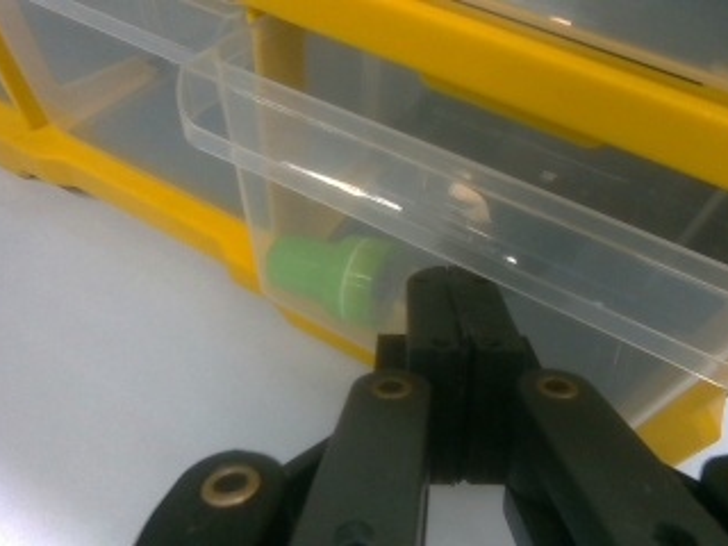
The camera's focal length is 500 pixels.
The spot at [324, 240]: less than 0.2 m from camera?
yes
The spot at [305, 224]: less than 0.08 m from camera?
no
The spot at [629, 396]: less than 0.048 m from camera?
no
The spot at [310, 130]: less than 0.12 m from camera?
yes
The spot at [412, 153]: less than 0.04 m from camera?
no
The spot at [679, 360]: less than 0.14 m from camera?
yes
